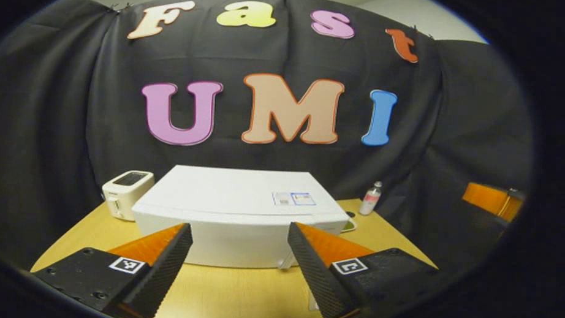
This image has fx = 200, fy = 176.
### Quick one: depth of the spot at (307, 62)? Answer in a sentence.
The spot at (307, 62) sits 652 mm from the camera.

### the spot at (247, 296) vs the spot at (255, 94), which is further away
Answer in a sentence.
Comparing the spot at (247, 296) with the spot at (255, 94), the object at greater depth is the spot at (255, 94).

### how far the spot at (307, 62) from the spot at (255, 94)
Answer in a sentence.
The 3D distance between the spot at (307, 62) and the spot at (255, 94) comes to 257 mm.

